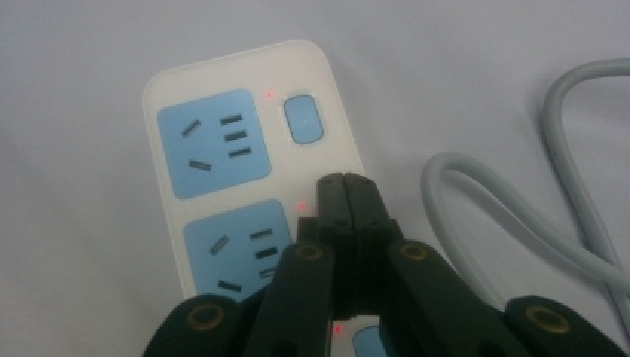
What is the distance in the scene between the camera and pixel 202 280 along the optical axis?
0.11 m

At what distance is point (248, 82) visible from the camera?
11.8cm

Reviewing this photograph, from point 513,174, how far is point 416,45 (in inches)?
2.97

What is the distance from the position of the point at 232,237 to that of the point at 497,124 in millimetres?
129

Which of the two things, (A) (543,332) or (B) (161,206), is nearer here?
(A) (543,332)

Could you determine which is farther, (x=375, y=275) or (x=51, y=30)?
(x=51, y=30)

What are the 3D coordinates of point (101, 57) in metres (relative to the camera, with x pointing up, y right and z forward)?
(0.055, -0.097, 0.146)

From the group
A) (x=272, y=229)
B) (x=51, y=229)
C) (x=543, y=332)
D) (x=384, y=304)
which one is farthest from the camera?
(x=51, y=229)

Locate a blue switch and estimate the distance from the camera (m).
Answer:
(303, 121), 0.117 m

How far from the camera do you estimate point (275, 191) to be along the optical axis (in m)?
0.11

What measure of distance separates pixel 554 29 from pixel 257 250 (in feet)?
0.58

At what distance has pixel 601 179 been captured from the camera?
0.15 metres

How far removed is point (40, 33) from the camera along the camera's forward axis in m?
0.15

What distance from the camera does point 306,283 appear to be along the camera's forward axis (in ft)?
0.20

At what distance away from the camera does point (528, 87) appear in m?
0.15

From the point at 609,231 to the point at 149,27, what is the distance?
0.23 meters

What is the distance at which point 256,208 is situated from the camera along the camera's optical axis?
4.35 inches

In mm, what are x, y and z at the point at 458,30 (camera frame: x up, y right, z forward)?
(72, 70, 157)
